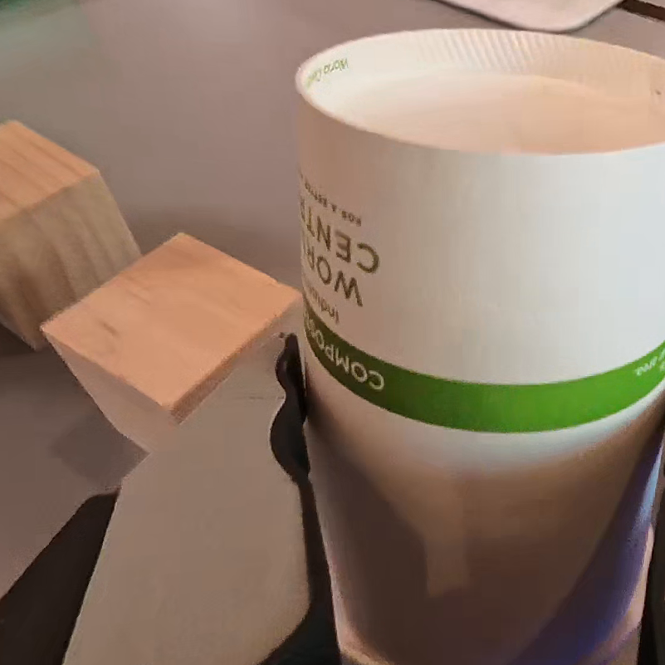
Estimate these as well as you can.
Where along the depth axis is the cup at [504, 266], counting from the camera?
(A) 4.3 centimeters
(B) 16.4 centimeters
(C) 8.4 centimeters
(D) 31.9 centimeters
C
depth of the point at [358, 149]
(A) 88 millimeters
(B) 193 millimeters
A
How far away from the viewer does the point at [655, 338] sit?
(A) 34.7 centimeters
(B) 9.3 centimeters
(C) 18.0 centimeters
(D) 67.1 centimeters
B
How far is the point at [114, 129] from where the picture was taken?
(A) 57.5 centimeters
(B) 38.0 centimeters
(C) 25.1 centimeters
B
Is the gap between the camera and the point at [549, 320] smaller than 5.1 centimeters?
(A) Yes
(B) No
B
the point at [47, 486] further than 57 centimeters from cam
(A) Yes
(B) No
B
